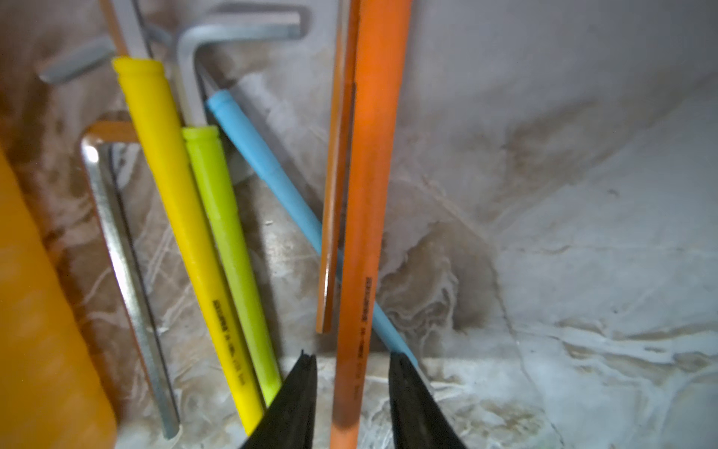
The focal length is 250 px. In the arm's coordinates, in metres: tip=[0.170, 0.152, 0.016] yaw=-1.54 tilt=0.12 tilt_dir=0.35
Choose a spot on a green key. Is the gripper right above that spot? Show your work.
Green key: pixel (229, 240)
Spot straight below the gripper: (355, 367)
Offset right in the image: about -0.039 m
Offset up in the image: about 0.049 m
Image right, in the arm's axes = (cos(yaw), sin(yaw)) = (cos(-1.54), sin(-1.54)) = (0.031, -1.000)
Image up, in the arm's axes = (-sin(yaw), cos(yaw)) = (1.000, 0.031)
Move = offset right * image right + offset up * image up = -0.039 * (0.031, -1.000) + 0.049 * (1.000, 0.031) = (0.048, 0.041) m
New position = tip + move = (0.170, 0.152) + (0.048, 0.041) = (0.218, 0.193) m
Length of the move = sqrt(0.048^2 + 0.041^2) = 0.063 m
Lined up (within 0.02 m)? 0.063 >= 0.02, so no
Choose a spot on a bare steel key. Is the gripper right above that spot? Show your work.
Bare steel key: pixel (128, 287)
Spot straight below the gripper: (355, 367)
Offset right in the image: about -0.079 m
Offset up in the image: about 0.030 m
Image right, in the arm's axes = (cos(yaw), sin(yaw)) = (cos(-1.54), sin(-1.54)) = (0.031, -1.000)
Image up, in the arm's axes = (-sin(yaw), cos(yaw)) = (1.000, 0.031)
Move = offset right * image right + offset up * image up = -0.079 * (0.031, -1.000) + 0.030 * (1.000, 0.031) = (0.028, 0.080) m
New position = tip + move = (0.170, 0.152) + (0.028, 0.080) = (0.198, 0.232) m
Length of the move = sqrt(0.028^2 + 0.080^2) = 0.085 m
Lined up (within 0.02 m)? 0.085 >= 0.02, so no
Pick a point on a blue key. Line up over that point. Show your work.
Blue key: pixel (264, 167)
Spot straight below the gripper: (355, 367)
Offset right in the image: about -0.027 m
Offset up in the image: about 0.069 m
Image right, in the arm's axes = (cos(yaw), sin(yaw)) = (cos(-1.54), sin(-1.54)) = (0.031, -1.000)
Image up, in the arm's axes = (-sin(yaw), cos(yaw)) = (1.000, 0.031)
Move = offset right * image right + offset up * image up = -0.027 * (0.031, -1.000) + 0.069 * (1.000, 0.031) = (0.068, 0.029) m
New position = tip + move = (0.170, 0.152) + (0.068, 0.029) = (0.238, 0.181) m
Length of the move = sqrt(0.068^2 + 0.029^2) = 0.074 m
Lined up already (within 0.02 m)? 0.074 >= 0.02, so no
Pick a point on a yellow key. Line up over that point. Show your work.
Yellow key: pixel (182, 217)
Spot straight below the gripper: (355, 367)
Offset right in the image: about -0.048 m
Offset up in the image: about 0.058 m
Image right, in the arm's axes = (cos(yaw), sin(yaw)) = (cos(-1.54), sin(-1.54)) = (0.031, -1.000)
Image up, in the arm's axes = (-sin(yaw), cos(yaw)) = (1.000, 0.031)
Move = offset right * image right + offset up * image up = -0.048 * (0.031, -1.000) + 0.058 * (1.000, 0.031) = (0.057, 0.050) m
New position = tip + move = (0.170, 0.152) + (0.057, 0.050) = (0.227, 0.202) m
Length of the move = sqrt(0.057^2 + 0.050^2) = 0.076 m
Lined up already (within 0.02 m)? 0.076 >= 0.02, so no
